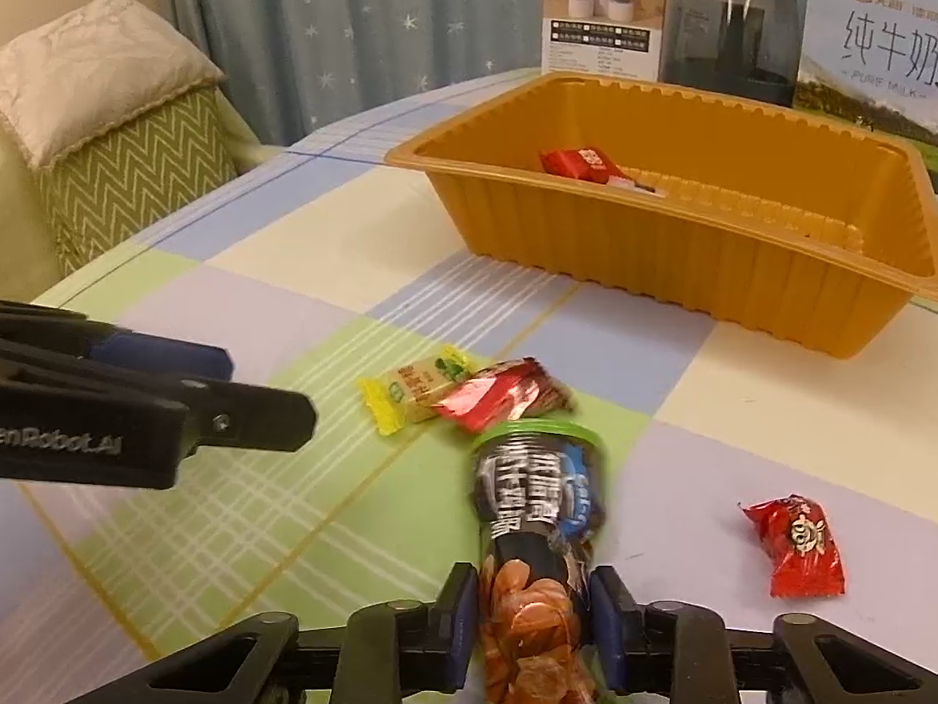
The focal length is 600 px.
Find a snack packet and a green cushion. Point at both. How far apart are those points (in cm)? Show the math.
Snack packet: at (404, 394), depth ≈ 22.2 cm
Green cushion: at (168, 155), depth ≈ 86.9 cm
Difference in the image plane ≈ 80.6 cm
Depth difference = 86.9 - 22.2 = 64.7 cm
Distance = √(difference in the image plane² + depth difference²) = √(80.6² + 64.7²) = 103.4 cm
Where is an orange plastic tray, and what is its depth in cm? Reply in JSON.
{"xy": [839, 250], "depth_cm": 20.6}
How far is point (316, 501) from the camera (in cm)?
20.1
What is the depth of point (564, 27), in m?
0.533
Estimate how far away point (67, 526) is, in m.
0.187
